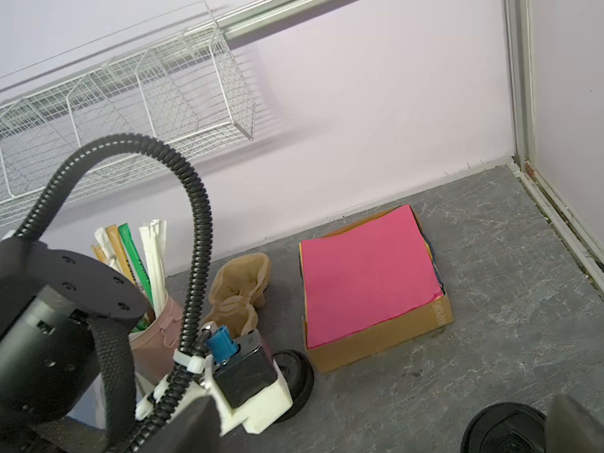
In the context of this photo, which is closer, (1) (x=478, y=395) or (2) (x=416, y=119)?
(1) (x=478, y=395)

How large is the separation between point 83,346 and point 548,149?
690 millimetres

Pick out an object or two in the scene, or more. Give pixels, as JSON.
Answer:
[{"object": "loose black lid", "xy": [296, 385]}]

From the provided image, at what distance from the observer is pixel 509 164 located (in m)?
0.698

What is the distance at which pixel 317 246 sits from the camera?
0.665 metres

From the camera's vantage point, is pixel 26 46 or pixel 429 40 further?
pixel 26 46

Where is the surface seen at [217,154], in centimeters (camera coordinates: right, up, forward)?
(-15.0, 13.1, 76.6)

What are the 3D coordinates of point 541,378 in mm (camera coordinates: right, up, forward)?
(287, -172, 421)

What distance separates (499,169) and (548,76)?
0.645 ft

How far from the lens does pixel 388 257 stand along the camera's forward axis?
0.592 meters

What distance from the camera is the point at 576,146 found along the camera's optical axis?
50.6cm

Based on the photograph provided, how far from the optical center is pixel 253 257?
74.1 centimetres

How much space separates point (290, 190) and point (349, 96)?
222 mm

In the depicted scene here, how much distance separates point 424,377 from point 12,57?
0.748 m

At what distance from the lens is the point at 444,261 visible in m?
0.600

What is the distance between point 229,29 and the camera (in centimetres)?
59.6

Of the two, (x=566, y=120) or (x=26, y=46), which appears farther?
(x=26, y=46)

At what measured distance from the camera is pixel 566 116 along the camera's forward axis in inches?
20.22
